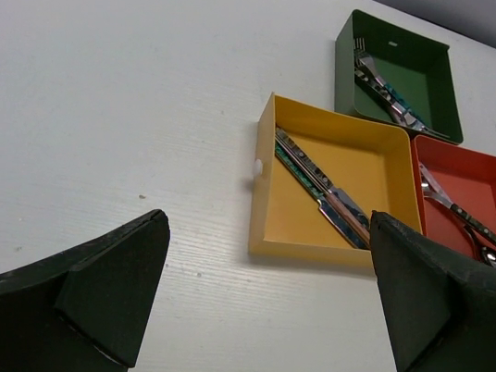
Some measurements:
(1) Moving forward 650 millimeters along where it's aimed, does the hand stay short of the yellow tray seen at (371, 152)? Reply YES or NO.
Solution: NO
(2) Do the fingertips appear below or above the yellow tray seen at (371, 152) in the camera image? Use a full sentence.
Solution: The fingertips appear below the yellow tray seen at (371, 152) in the camera image.
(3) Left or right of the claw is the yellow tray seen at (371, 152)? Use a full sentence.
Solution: To line up with the yellow tray seen at (371, 152), the gripper must shift right.
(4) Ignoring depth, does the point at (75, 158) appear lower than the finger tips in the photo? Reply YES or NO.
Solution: NO.
